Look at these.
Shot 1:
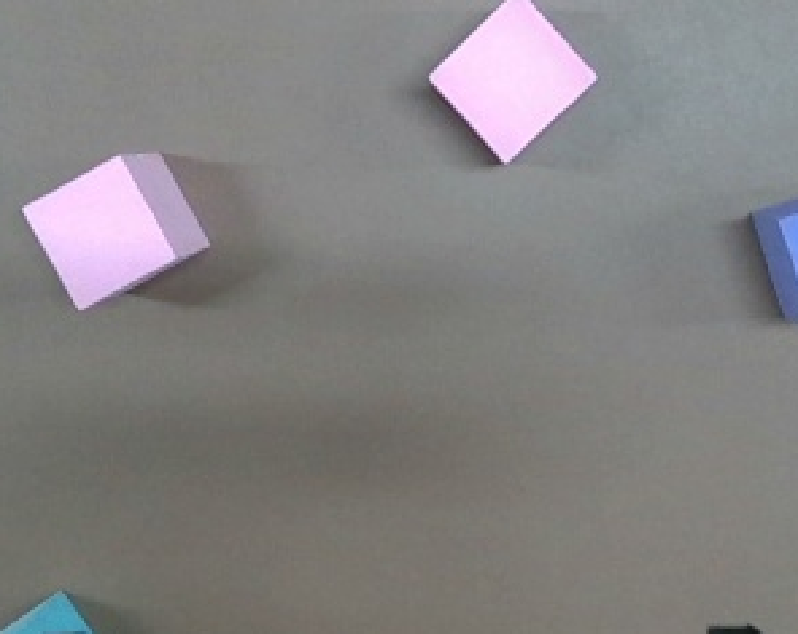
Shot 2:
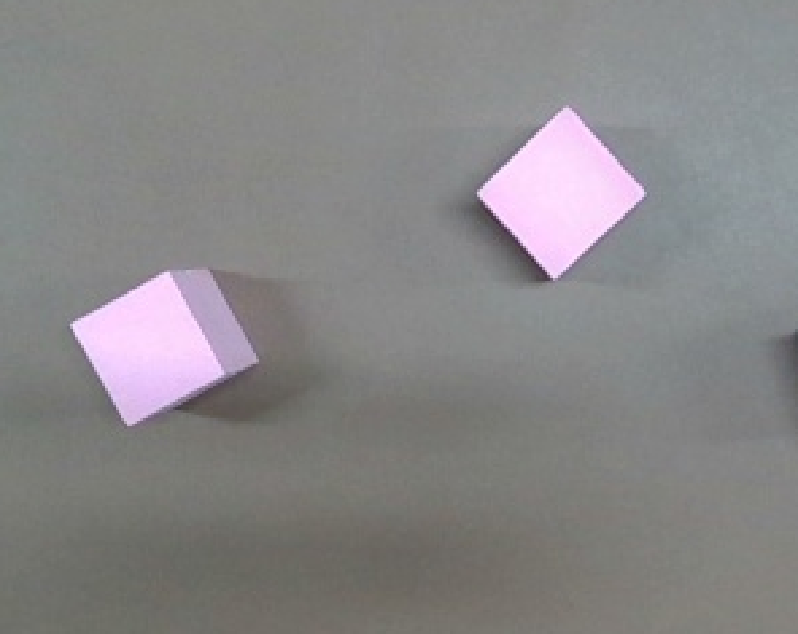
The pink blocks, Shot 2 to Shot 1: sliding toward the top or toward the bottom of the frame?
toward the top
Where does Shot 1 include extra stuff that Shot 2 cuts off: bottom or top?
bottom
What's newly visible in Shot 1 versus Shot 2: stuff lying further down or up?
down
